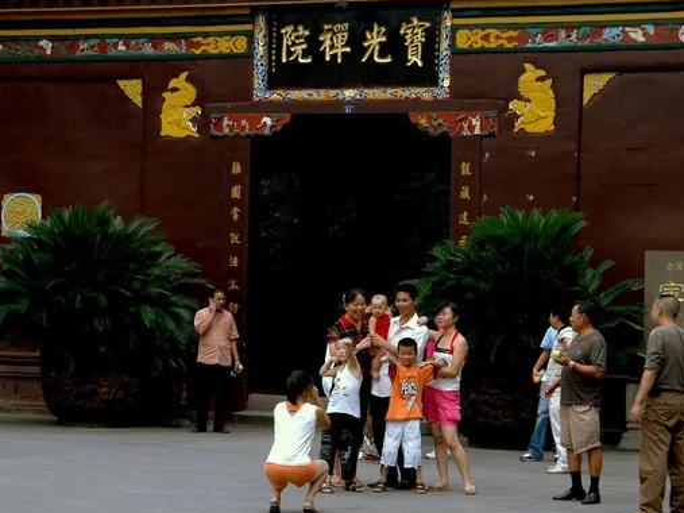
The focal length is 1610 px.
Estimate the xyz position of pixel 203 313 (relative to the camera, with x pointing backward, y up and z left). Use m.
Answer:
(-18.66, -0.66, 1.61)

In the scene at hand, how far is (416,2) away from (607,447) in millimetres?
5773

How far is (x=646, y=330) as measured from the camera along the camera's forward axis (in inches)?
704

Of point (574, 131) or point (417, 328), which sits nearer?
point (417, 328)

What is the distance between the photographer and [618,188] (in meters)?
18.5

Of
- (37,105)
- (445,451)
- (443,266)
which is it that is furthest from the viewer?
(37,105)

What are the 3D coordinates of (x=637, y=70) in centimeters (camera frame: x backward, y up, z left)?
(-1847, 213, -340)

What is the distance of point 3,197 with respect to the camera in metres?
20.9

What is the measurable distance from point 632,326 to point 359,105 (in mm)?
4434

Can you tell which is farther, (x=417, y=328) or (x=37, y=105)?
(x=37, y=105)

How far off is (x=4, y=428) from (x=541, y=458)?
619 cm

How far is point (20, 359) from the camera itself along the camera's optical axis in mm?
20720

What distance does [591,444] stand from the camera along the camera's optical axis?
12076mm

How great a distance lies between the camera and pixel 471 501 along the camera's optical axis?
40.3ft

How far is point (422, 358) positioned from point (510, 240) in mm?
4403

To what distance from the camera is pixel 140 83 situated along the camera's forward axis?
20.5 meters

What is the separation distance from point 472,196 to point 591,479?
24.0 feet

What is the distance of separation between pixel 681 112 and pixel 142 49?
269 inches

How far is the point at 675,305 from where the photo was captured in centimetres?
1153

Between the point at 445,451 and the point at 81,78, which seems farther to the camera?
the point at 81,78

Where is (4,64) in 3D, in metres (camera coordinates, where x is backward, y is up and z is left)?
(-21.00, 2.50, 4.39)

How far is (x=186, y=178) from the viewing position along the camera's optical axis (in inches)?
798

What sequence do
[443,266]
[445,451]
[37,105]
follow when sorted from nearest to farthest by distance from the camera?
[445,451]
[443,266]
[37,105]
